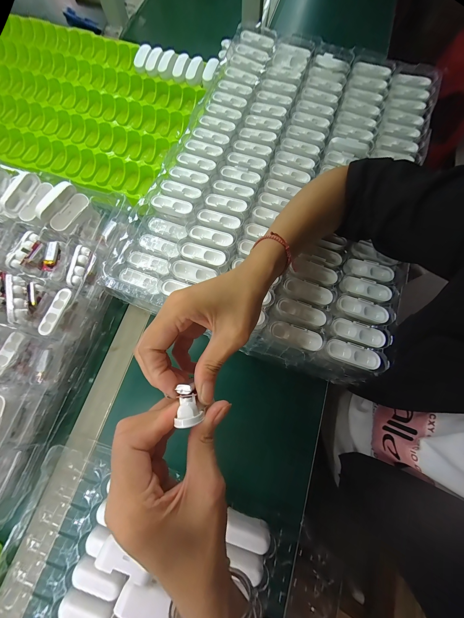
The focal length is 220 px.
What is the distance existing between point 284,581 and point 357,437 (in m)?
0.200

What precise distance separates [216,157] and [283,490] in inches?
20.31

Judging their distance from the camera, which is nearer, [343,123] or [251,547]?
[251,547]

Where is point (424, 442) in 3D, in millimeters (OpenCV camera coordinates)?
(177, 123, 205)

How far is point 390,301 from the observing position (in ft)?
0.962

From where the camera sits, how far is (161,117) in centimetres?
47.2

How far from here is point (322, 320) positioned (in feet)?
0.981

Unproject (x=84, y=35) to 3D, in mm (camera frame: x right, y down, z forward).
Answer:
(-336, -623, 507)

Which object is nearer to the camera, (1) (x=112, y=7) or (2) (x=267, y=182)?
(2) (x=267, y=182)

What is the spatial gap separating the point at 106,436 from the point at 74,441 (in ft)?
0.131

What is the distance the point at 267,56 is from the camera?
1.395 feet

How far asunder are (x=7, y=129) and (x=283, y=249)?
62.1cm

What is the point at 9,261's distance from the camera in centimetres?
31.6

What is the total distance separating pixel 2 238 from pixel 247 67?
1.740 ft

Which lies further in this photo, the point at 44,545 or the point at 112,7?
the point at 112,7

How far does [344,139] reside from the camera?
374 millimetres

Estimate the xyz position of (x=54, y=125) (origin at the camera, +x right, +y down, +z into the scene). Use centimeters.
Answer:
(-37.0, -38.2, 46.2)

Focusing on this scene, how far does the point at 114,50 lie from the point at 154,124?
0.225m

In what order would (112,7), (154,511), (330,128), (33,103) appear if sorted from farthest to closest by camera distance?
(112,7) → (33,103) → (330,128) → (154,511)

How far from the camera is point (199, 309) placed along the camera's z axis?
0.165 m

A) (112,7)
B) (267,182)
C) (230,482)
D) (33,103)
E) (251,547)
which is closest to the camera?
(251,547)

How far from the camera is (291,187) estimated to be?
0.354 meters

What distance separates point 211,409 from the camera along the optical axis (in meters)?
0.164
